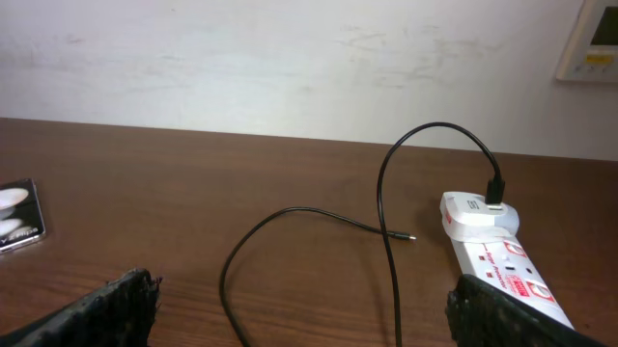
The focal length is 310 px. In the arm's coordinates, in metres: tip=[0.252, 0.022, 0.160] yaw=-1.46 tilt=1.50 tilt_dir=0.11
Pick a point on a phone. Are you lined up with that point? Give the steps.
Phone: pixel (22, 226)
Going straight down, the gripper lands: below the image
Offset right in the image ≈ -0.338 m
Offset up in the image ≈ 0.224 m
Image right, in the arm's axes = (cos(yaw), sin(yaw)) = (cos(-1.46), sin(-1.46)) = (0.111, -0.994)
Image up, in the arm's axes = (-sin(yaw), cos(yaw)) = (0.994, 0.111)
Move = offset right × image right + offset up × image up = -0.338 × (0.111, -0.994) + 0.224 × (0.994, 0.111) = (0.185, 0.361) m
Goal = tip + move = (0.252, 0.022) + (0.185, 0.361) = (0.437, 0.383) m
Length of the move = √(0.185² + 0.361²) = 0.406 m
Lined up (within 0.02 m)? 0.406 ≥ 0.02, so no
